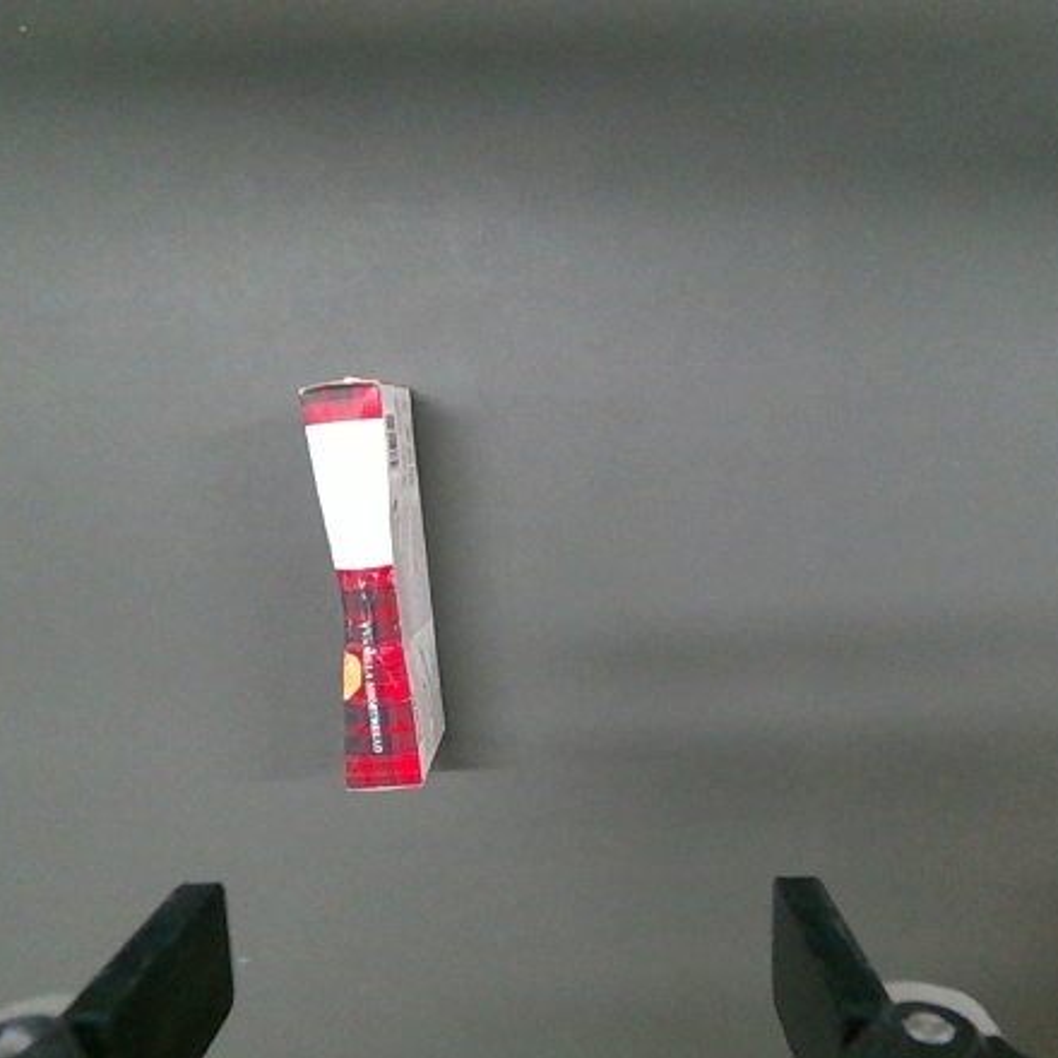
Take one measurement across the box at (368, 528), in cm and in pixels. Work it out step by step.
Actual span: about 22.0 cm
Opposite edges: (353, 378), (396, 787)
Span in pixels = sqrt((396 - 353)^2 + (787 - 378)^2) = 411 px
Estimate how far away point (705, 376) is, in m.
0.512
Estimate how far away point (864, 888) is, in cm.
59.0
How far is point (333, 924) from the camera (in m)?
0.576
